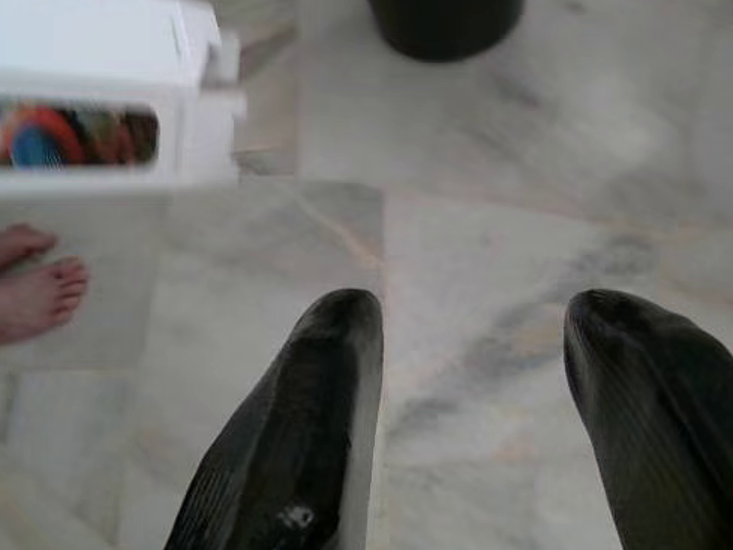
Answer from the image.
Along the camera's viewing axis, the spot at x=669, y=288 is 73 centimeters out.
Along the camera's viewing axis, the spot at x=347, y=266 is 82 centimeters out.
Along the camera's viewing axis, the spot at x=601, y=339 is 8 centimeters out.
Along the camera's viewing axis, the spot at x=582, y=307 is 9 centimeters out.
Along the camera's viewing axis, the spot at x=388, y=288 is 80 centimeters out.
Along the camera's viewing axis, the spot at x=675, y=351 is 7 centimeters out.
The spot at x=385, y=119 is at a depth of 90 centimeters.
